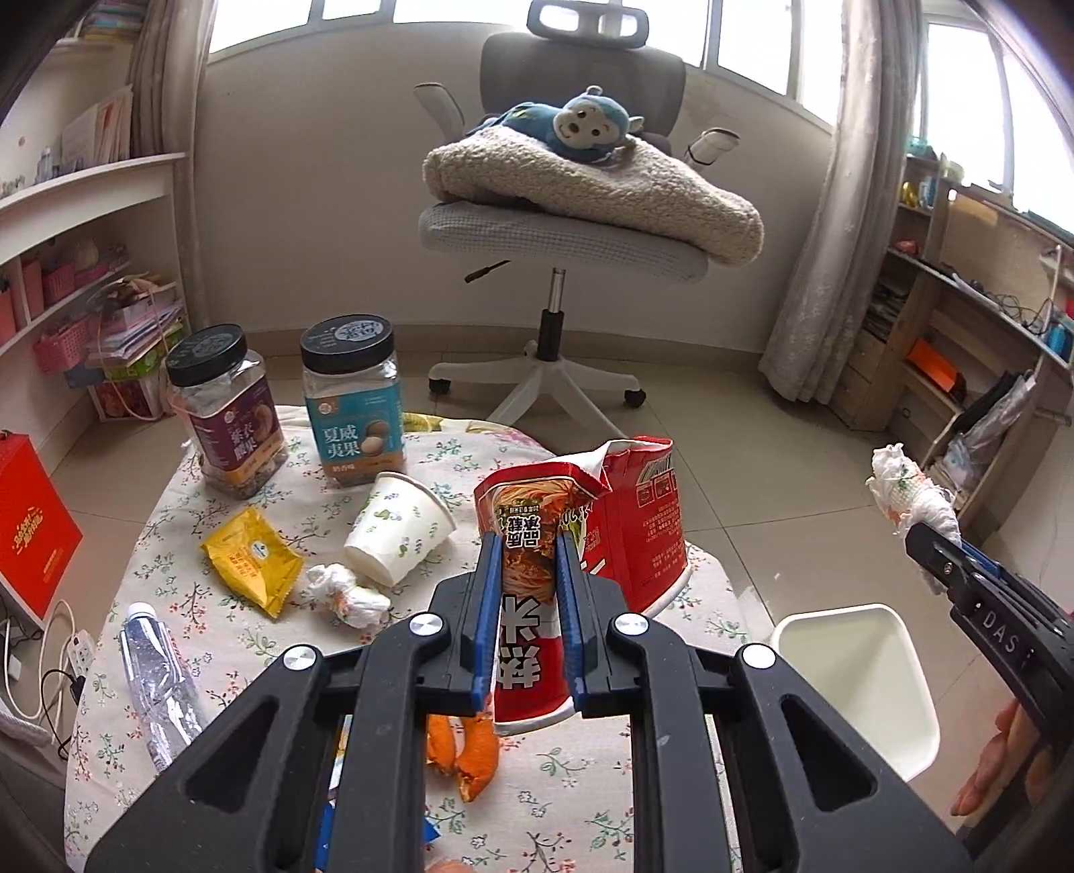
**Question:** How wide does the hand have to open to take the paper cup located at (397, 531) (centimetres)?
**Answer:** 6.9 centimetres

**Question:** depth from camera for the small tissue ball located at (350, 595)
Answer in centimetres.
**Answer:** 28.7 centimetres

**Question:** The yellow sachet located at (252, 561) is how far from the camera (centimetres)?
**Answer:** 31.2 centimetres

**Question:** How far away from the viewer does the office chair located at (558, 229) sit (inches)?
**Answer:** 21.5 inches

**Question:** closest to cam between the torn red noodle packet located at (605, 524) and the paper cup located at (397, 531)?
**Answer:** the torn red noodle packet

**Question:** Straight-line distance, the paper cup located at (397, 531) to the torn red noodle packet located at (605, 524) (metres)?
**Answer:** 0.211 metres

